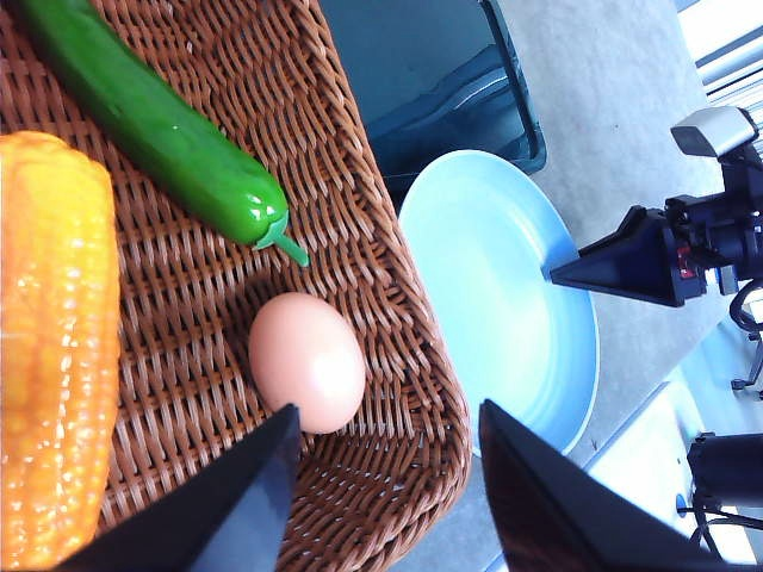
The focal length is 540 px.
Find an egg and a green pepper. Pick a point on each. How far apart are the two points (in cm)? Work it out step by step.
Egg: at (305, 356), depth ≈ 20.9 cm
Green pepper: at (221, 185), depth ≈ 20.7 cm
Gap in the image plane ≈ 7.3 cm
Depth gap = 20.9 − 20.7 = 0.2 cm
Total distance = √(gap in the image plane² + depth gap²) = √(7.3² + 0.2²) = 7.3 cm
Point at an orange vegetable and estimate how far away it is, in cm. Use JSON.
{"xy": [60, 315], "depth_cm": 14.7}
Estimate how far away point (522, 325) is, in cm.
38.6
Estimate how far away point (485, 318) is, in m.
0.360
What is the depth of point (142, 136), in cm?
20.3
